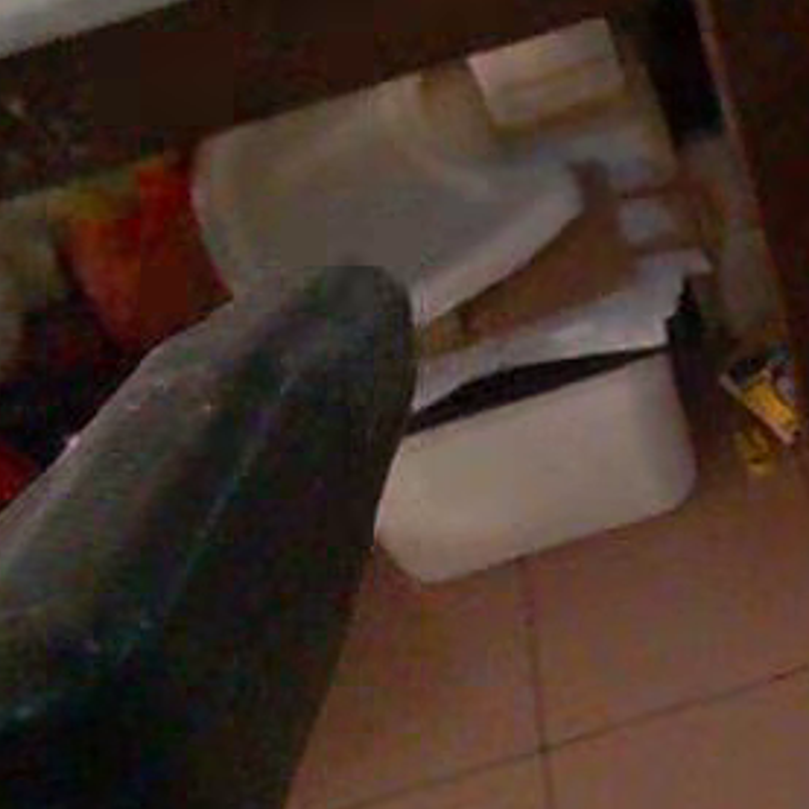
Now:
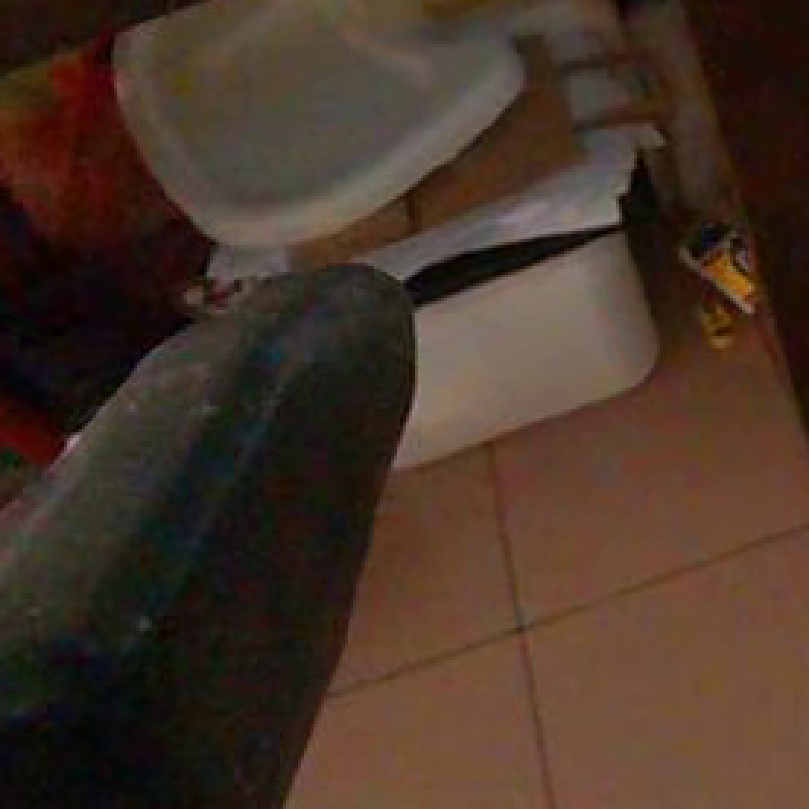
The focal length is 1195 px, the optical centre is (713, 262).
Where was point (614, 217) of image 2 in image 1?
[659, 339]
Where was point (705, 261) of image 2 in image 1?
[746, 387]
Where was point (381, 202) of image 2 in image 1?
[435, 315]
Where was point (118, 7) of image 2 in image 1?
[220, 113]
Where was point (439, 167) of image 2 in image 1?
[494, 284]
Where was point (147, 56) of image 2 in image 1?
[226, 166]
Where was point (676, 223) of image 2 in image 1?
[719, 349]
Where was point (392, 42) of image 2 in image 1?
[456, 164]
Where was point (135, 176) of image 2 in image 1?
[203, 281]
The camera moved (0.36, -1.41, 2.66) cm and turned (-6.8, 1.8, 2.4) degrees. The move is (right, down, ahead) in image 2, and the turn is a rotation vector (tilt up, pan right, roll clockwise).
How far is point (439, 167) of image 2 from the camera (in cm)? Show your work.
In image 1: (494, 284)
Lens distortion: small
Corrected for the turn = (494, 284) rotated by (6.8, -1.8, -2.4) degrees = (452, 152)
Disparity in y = 152 - 167 = -15 px
Pixels from centre = 152 - 262 = -110 px
Depth = (focal length × move down - pixels from centre × move ahead) / disparity = (1195 × (-1.41) - (-110) × 2.66) / (-15) = (-1684.95 - (-292.6)) / (-15) = -1392.35 / (-15) = 92.8 cm
